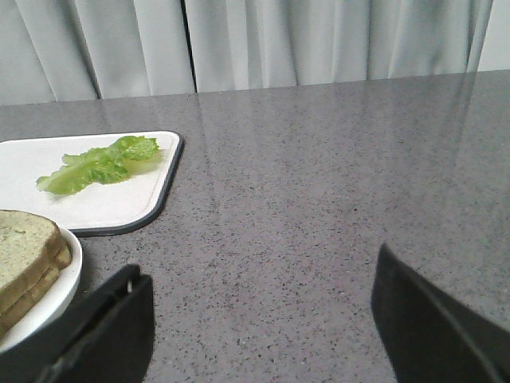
**Question:** The plate at (56, 301) is the target. How far do I shift sideways and vertically to align?
**Answer:** 175 millimeters left, 146 millimeters down

**Question:** if the hand moves 80 millimeters straight ahead, does it still fall short of the plate at (56, 301)
**Answer:** Yes

